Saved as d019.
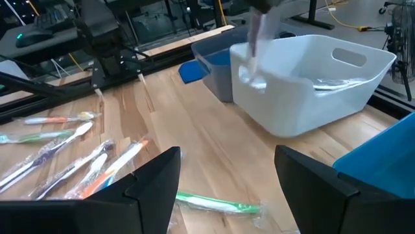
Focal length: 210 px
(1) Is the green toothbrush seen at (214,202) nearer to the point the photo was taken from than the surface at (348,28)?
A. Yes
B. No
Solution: A
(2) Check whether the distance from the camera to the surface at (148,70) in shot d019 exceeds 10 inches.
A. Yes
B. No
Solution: A
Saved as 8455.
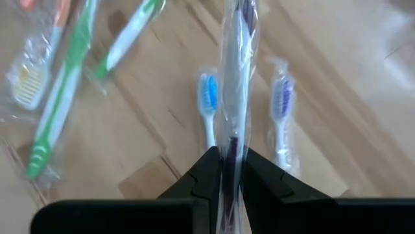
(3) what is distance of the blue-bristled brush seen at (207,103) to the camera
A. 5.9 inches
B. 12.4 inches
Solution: A
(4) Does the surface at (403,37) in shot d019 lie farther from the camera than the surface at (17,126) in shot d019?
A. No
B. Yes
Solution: B
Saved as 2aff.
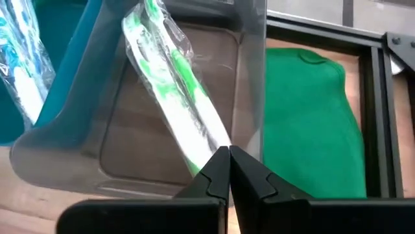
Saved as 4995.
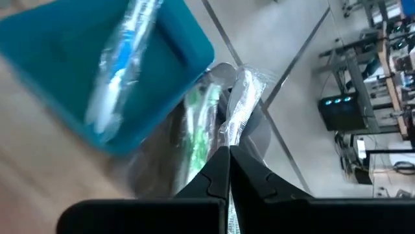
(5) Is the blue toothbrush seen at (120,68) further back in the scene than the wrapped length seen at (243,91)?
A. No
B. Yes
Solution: B
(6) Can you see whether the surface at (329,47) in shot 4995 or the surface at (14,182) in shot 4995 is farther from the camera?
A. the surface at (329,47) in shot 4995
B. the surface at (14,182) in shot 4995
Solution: A
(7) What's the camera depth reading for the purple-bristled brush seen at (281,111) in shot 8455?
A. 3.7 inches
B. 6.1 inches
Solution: B
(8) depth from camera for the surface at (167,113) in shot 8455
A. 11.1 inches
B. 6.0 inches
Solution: B
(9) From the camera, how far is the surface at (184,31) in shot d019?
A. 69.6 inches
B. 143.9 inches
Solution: B
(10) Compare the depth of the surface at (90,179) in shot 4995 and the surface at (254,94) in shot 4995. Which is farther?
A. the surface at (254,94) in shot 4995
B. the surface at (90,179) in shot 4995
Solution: B
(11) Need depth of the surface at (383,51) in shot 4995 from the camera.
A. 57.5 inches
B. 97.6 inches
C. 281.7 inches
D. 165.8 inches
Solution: B
